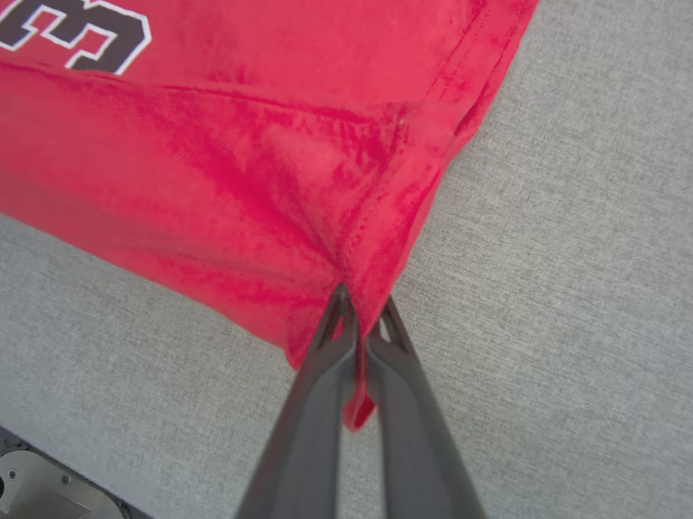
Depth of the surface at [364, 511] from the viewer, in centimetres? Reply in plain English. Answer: The camera sees the surface at [364, 511] at a depth of 15.8 cm.
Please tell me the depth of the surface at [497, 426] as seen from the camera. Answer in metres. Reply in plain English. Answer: In camera coordinates, the surface at [497, 426] has a depth of 0.152 m.
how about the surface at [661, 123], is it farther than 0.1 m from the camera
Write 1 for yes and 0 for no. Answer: 1
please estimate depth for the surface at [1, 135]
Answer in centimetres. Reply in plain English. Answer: In camera coordinates, the surface at [1, 135] has a depth of 15.8 cm.
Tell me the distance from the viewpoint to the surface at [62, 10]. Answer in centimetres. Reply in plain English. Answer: Seen from the camera, the surface at [62, 10] lies at a depth of 16.8 cm.
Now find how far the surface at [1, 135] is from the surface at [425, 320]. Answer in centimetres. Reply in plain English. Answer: The actual distance between the surface at [425, 320] and the surface at [1, 135] is close to 20.3 cm.
